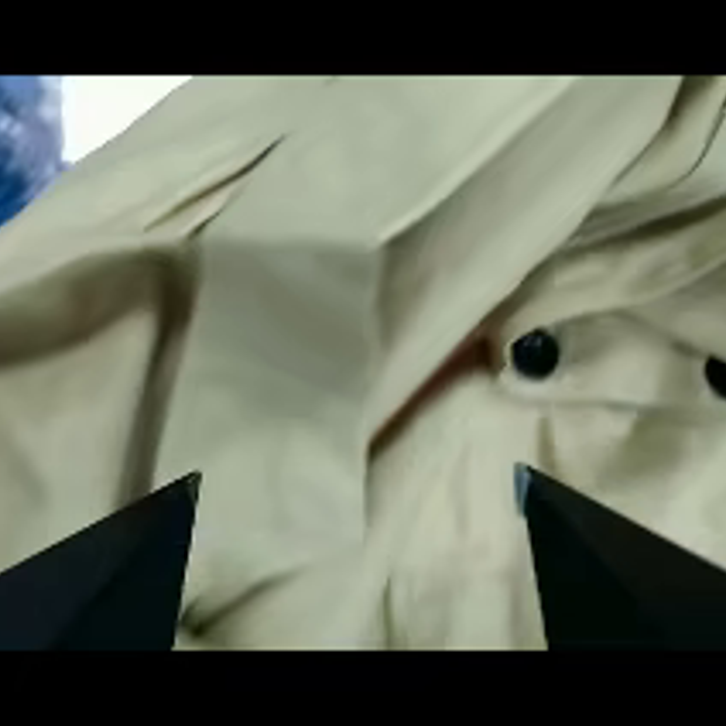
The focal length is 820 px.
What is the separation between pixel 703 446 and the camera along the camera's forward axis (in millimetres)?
296

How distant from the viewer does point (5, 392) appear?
262mm

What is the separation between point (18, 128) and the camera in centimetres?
27.9

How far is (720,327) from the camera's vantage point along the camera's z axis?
0.287 m

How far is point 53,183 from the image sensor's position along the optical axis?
0.932 ft

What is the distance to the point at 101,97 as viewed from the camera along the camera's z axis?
283 millimetres

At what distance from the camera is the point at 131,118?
0.931ft

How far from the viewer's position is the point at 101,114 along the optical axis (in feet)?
0.925

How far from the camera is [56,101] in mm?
281
